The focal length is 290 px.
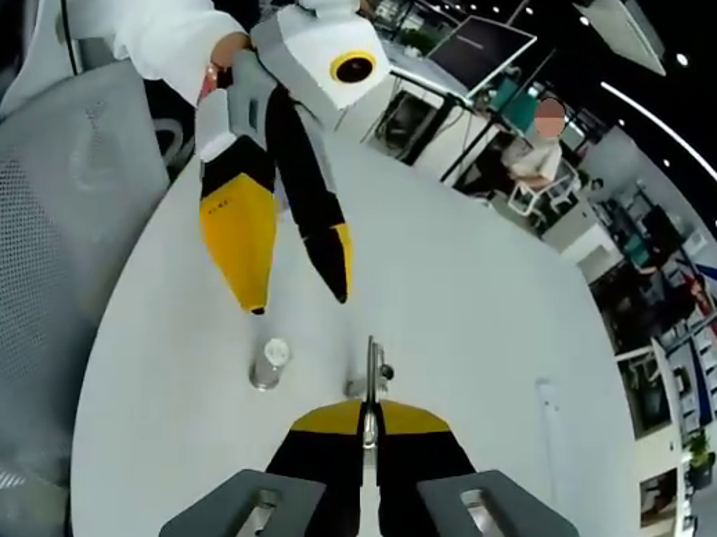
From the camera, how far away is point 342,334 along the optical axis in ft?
0.940

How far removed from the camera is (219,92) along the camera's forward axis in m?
0.102

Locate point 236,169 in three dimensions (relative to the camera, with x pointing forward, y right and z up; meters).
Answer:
(0.102, -0.047, 0.038)

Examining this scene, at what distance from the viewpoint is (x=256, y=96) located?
0.120m

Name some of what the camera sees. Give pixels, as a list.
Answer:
- cotter pin [370,374]

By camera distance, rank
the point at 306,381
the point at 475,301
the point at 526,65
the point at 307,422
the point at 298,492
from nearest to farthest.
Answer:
the point at 298,492 < the point at 307,422 < the point at 306,381 < the point at 475,301 < the point at 526,65

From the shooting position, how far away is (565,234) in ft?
8.851

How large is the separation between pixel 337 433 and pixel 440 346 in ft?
0.915

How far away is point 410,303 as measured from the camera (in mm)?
353

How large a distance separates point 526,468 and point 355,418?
0.365 meters

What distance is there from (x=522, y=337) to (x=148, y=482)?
1.730 feet

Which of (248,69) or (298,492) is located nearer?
(298,492)

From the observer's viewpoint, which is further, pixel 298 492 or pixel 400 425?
pixel 400 425

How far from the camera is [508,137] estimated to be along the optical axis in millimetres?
1950

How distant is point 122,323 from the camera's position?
7.30 inches

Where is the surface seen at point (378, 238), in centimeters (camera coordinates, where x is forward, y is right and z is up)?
(39.9, 2.7, 4.0)

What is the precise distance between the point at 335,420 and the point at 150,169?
0.319m

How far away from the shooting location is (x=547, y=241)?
289.5 cm
